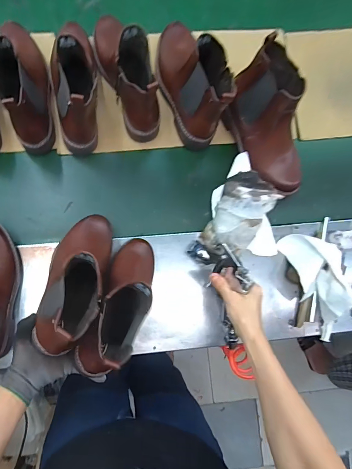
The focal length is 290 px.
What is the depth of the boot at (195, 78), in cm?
55.5
